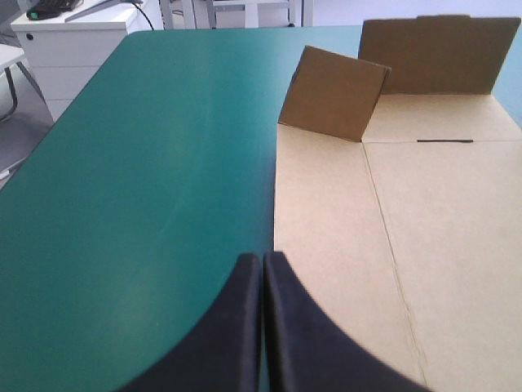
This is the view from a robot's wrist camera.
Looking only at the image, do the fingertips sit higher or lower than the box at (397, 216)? Lower
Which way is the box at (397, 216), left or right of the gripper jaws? Right
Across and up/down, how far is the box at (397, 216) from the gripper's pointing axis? 12.5cm right, then 8.9cm down
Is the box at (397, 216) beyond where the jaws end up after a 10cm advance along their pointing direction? Yes
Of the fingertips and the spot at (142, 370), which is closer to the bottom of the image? The spot at (142, 370)
